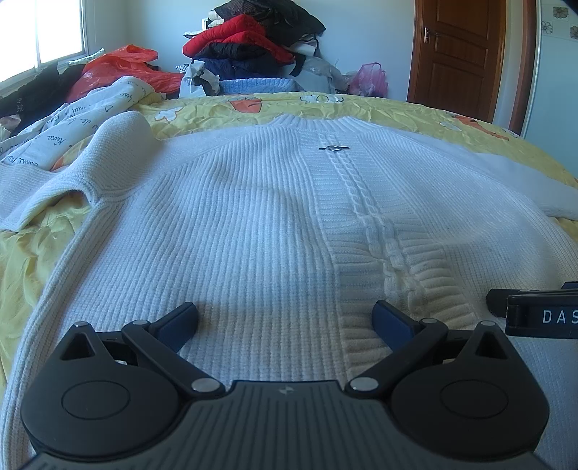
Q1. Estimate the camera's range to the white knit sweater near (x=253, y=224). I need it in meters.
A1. 0.197 m.

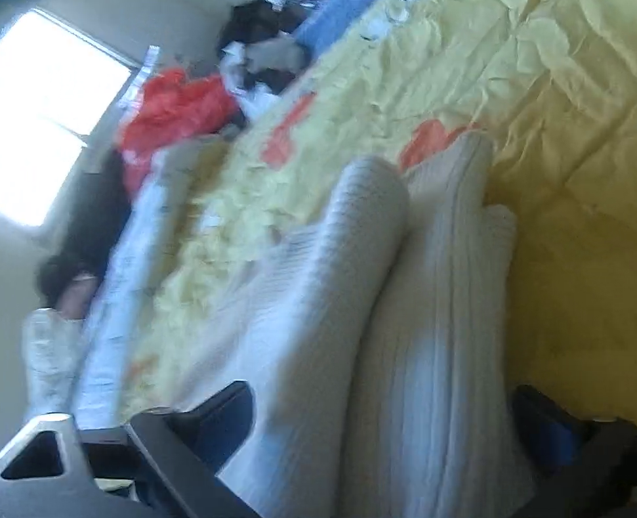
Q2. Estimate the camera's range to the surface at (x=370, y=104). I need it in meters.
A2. 0.388 m.

